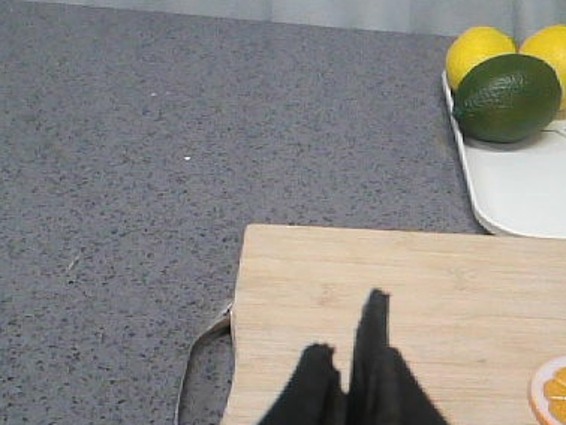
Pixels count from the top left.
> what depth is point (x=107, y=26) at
About 71.3 cm.
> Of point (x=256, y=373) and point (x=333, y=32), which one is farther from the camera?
Point (x=333, y=32).
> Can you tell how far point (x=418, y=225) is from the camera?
About 46.7 cm.
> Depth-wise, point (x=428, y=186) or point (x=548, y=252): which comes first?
Point (x=548, y=252).
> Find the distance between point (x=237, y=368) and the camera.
About 34.1 cm.
